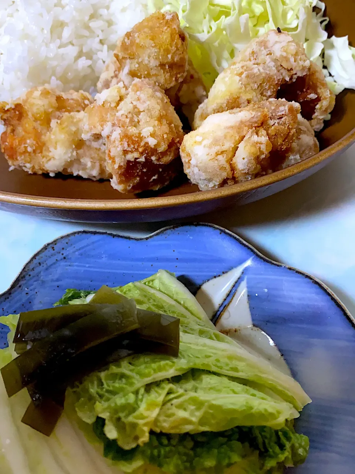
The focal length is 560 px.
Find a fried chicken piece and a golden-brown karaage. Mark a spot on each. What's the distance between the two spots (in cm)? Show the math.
Fried chicken piece: at (246, 143), depth ≈ 23.4 cm
Golden-brown karaage: at (270, 80), depth ≈ 25.9 cm
Gap across the image ≈ 3.7 cm
Depth gap = 25.9 - 23.4 = 2.5 cm
Total distance = √(gap across the image² + depth gap²) = √(3.7² + 2.5²) = 4.5 cm
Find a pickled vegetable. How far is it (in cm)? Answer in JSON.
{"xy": [56, 320], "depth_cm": 19.5}
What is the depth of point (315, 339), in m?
0.22
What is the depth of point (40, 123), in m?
0.27
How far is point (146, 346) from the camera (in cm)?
19.9
